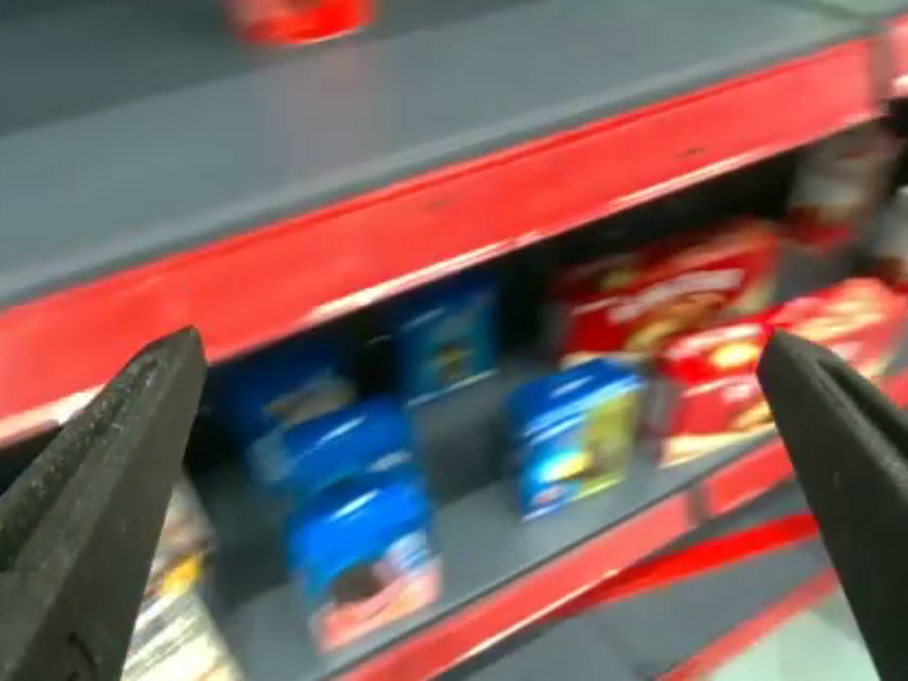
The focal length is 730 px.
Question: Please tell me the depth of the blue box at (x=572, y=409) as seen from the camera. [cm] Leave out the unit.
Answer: 56.8

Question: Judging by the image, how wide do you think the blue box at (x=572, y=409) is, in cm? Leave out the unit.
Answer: 10.8

